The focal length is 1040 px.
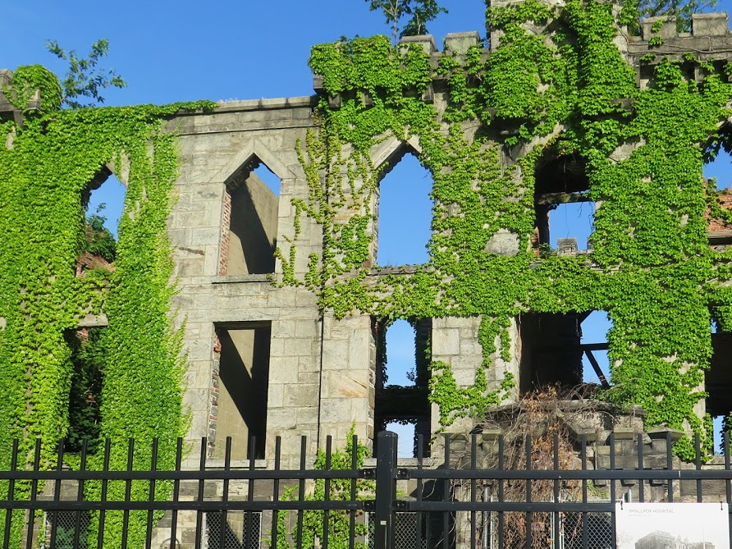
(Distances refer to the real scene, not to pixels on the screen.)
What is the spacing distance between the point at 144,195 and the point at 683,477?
61.5 feet

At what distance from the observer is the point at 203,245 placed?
22098mm

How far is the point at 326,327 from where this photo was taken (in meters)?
20.8

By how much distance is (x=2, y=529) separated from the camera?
19363mm

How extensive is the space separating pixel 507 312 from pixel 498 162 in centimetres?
316

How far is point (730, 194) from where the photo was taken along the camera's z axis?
79.8ft

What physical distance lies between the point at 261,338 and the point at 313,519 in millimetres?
8936

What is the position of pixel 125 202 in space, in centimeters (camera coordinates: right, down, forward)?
(-508, -152, 2266)

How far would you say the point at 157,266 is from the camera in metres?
22.0

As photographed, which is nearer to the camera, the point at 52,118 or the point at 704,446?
the point at 704,446

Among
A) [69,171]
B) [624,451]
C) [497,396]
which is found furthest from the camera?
[69,171]

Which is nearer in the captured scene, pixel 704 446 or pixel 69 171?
pixel 704 446

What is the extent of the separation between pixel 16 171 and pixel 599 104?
496 inches

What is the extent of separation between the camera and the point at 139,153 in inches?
903

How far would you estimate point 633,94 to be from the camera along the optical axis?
66.6 ft

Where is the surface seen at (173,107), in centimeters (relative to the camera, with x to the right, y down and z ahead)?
(-409, -356, 2289)

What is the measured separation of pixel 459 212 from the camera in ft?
68.2

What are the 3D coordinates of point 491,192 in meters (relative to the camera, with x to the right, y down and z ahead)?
(2.49, -1.63, 20.63)

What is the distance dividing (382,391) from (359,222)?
28.3ft

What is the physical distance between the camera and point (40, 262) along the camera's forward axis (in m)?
22.7

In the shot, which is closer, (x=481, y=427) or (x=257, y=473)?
(x=257, y=473)

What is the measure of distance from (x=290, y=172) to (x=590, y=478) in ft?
57.7

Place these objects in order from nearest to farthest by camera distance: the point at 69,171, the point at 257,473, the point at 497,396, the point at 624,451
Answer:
the point at 257,473 → the point at 624,451 → the point at 497,396 → the point at 69,171
